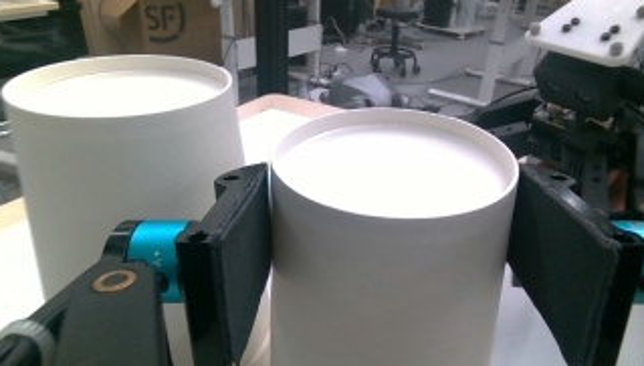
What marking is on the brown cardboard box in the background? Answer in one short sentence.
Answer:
It has the dark letters "SF" with a curved line beside them.
What's the camera depth reading for the upturned white paper cup located at (392, 253)? Report lengths in cm. Return JSON.
Answer:
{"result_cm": 7.5}
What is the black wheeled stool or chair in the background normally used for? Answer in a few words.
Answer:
Sitting on
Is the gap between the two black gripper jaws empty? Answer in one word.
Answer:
No
